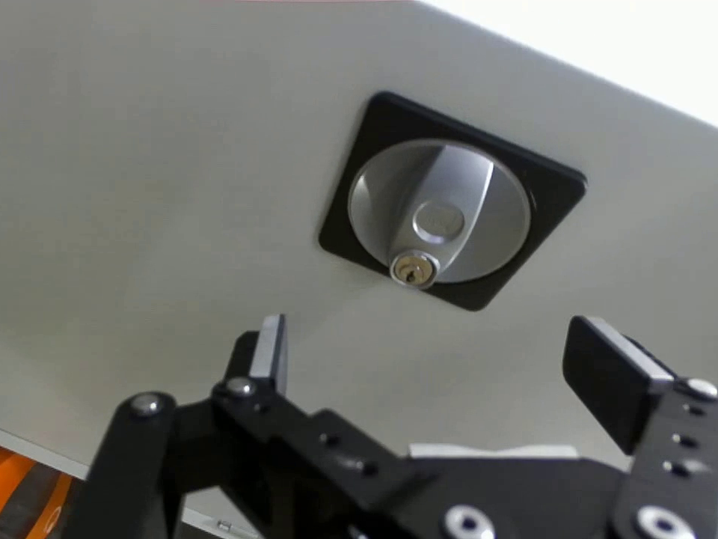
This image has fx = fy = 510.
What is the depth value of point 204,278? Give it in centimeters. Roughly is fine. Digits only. 30
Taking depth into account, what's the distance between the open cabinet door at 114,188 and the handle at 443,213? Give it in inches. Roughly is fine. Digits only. 7
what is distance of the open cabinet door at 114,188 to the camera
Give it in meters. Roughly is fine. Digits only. 0.26
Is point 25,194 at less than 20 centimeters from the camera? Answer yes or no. no
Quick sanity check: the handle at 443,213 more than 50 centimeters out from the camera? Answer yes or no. no
